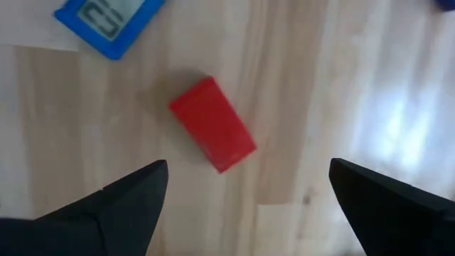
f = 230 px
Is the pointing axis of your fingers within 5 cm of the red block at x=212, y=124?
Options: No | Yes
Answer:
Yes
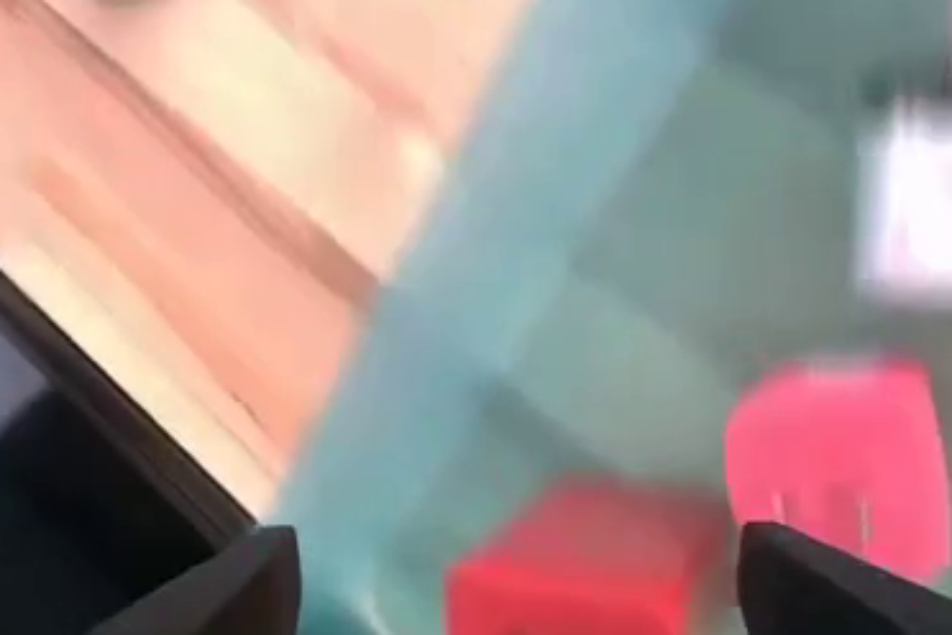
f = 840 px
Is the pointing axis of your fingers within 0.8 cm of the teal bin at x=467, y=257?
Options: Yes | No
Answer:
No
